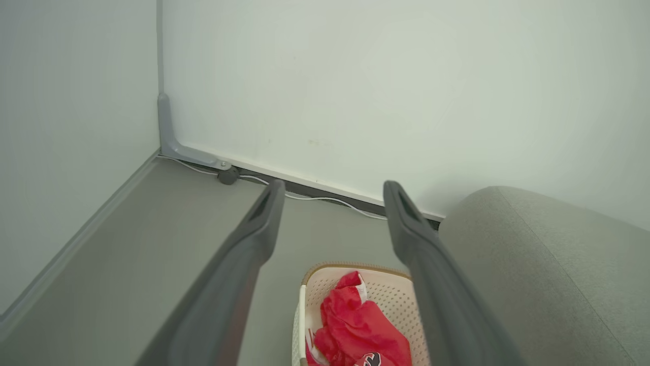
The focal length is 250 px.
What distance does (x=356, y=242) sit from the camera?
69.7 centimetres

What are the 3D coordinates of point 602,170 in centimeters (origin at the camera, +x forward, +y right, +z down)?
(70.3, 83.0, -2.1)

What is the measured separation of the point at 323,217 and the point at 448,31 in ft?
1.77

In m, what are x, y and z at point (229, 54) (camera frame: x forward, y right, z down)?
(0.530, -0.203, -0.262)

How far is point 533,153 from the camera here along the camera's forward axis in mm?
683

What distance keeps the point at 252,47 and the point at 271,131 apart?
199 mm

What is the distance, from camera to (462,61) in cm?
54.4

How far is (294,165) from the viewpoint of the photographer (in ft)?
2.33

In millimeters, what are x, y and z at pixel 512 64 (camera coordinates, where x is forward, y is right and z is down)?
(546, 423, -253)

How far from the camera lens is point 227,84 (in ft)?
1.87

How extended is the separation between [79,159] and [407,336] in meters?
0.67

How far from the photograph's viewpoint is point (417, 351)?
467 mm

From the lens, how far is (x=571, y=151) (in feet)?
2.20

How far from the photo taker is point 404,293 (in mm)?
514

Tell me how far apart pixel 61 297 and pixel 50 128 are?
0.28 meters

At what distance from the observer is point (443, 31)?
0.51 m

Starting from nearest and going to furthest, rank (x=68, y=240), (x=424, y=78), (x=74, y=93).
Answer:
(x=74, y=93) → (x=68, y=240) → (x=424, y=78)

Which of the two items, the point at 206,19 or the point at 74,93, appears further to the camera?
the point at 206,19

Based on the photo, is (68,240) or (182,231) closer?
(68,240)

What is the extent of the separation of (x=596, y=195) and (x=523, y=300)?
2.097 ft

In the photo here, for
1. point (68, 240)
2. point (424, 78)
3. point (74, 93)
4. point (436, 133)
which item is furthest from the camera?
point (436, 133)

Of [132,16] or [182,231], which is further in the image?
[182,231]

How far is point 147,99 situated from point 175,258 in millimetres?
335
